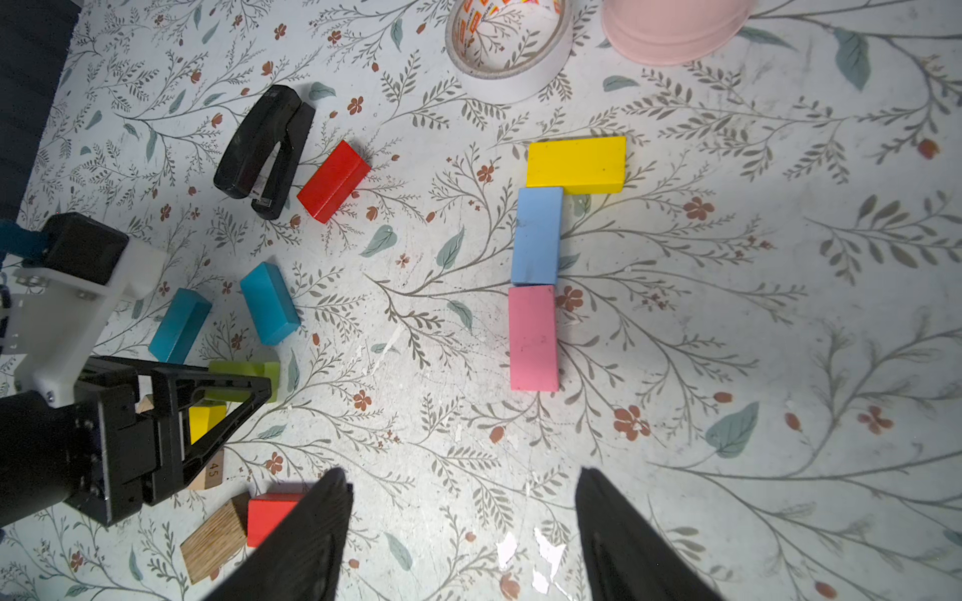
the pink block at pixel (x=534, y=337) offset from gripper (L/R) (centimeters):
right by 4
range to the yellow block at pixel (x=574, y=164) from gripper tips (centimeters):
19
the black stapler at pixel (x=264, y=148) lateral side relative to the gripper:
left
jaw alignment to the light blue block at pixel (x=537, y=237) (centimeters):
right by 4, up by 2
fingertip plane to the pink block at pixel (x=534, y=337) (centimeters):
11
forward reach from fingertips to the light blue block at pixel (x=537, y=237) (centimeters):
15
TCP approach distance the black stapler at pixel (x=264, y=148) (centimeters):
23
Gripper-view vertical move to the black stapler at pixel (x=264, y=148):
up
